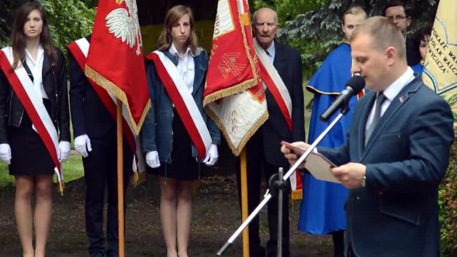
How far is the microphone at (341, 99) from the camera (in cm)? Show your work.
Opposite edges: (362, 76), (326, 121)
True size parallel to the image plane ≈ 23.9 cm
Size in the image = √((362 - 326)² + (121 - 76)²) = 58 px
Focal length ≈ 2250 px
Distance from the camera = focal length × true size / size in the image = 2250 × 23.9 / 58 = 927.2 cm
